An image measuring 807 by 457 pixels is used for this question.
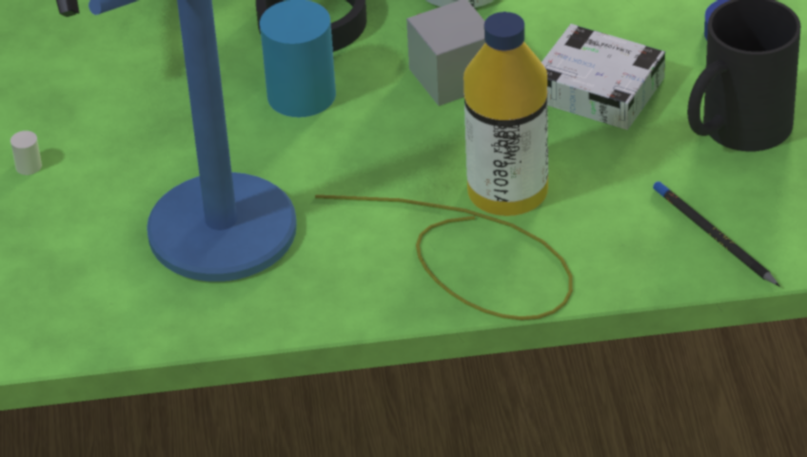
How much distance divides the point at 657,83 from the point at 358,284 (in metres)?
0.323

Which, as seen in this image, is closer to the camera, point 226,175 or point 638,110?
point 226,175

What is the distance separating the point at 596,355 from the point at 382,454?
0.304 meters

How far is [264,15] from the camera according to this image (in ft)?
6.888

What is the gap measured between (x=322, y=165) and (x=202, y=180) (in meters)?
0.133

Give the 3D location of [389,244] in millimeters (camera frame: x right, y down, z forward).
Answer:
(-11, 12, 2010)

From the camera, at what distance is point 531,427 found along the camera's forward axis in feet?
10.323

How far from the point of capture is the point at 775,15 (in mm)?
2056

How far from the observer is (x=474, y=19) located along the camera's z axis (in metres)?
2.121

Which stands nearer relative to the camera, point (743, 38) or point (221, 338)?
point (221, 338)

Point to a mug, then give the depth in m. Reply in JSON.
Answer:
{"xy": [748, 75], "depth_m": 2.018}

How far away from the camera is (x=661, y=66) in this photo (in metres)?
2.124

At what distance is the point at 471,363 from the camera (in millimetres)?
3229

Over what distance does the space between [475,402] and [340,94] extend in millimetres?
1095

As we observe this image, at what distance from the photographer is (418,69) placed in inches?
84.29

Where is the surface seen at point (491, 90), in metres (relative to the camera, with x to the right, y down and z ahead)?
(0.065, -0.102, 1.950)

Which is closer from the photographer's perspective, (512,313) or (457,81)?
(512,313)

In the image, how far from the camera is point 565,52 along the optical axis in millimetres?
2124
